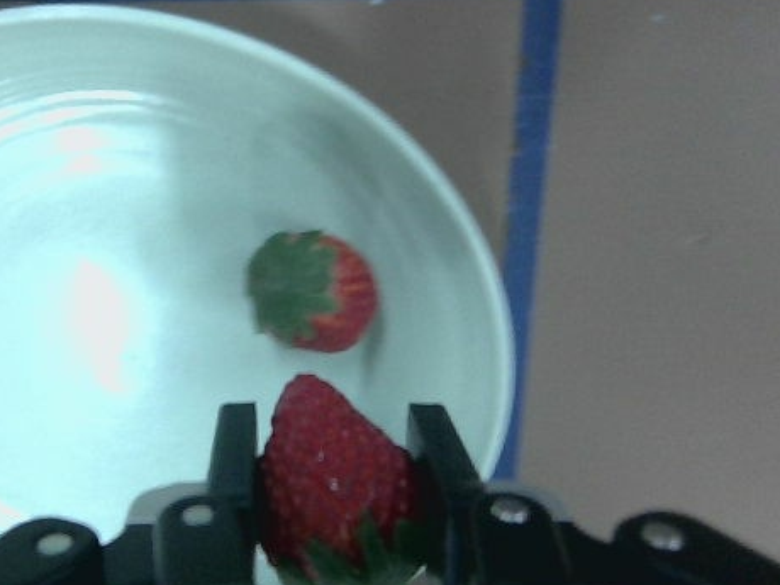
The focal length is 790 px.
**How far is the strawberry seen at <311, 282> from me, looking through this camera?**
About 186 millimetres

**Before I do anything, I need to know how wide the strawberry seen at <311, 282> is.**
About 31 millimetres

